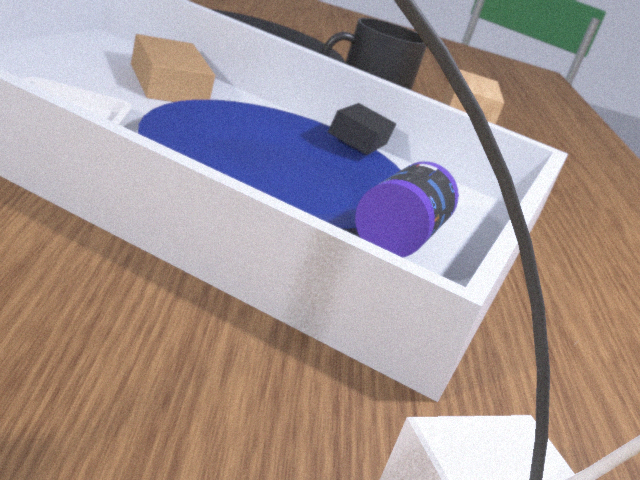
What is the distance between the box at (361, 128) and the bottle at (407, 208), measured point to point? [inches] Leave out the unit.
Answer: 8.8
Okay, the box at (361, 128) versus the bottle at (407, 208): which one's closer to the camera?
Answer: bottle
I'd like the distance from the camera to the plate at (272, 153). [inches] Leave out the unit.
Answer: 29.3
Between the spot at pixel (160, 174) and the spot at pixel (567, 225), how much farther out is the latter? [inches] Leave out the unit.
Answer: 12.2
